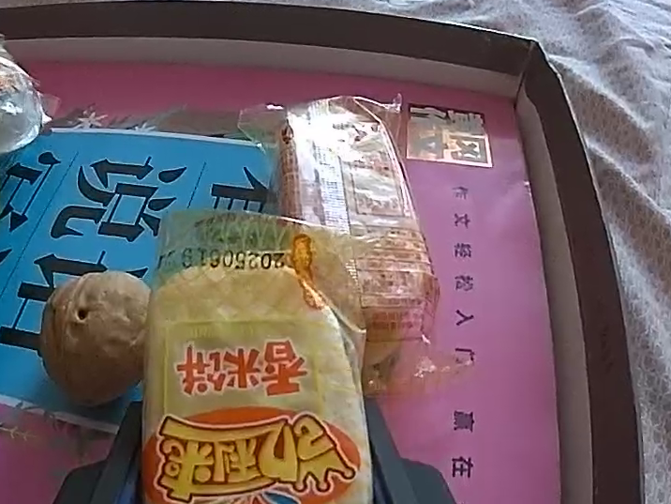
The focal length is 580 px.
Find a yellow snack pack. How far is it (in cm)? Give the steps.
Position in the image: (253, 415)
Edges: (144, 439), (367, 441)
Size in the image = sqrt((367 - 144)^2 + (441 - 439)^2) = 223 px
Actual size ≈ 3.8 cm
Depth = focal length * actual size / size in the image = 580 * 3.8 / 223 = 9.9 cm
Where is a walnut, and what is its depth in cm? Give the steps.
Position in the image: (92, 343)
Edges: (87, 405), (98, 273)
Size in the image = sqrt((98 - 87)^2 + (405 - 273)^2) = 132 px
Actual size ≈ 3.3 cm
Depth = focal length * actual size / size in the image = 580 * 3.3 / 132 = 14.5 cm
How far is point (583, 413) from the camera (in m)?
0.131
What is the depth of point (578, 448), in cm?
12.8
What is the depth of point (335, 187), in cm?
15.6
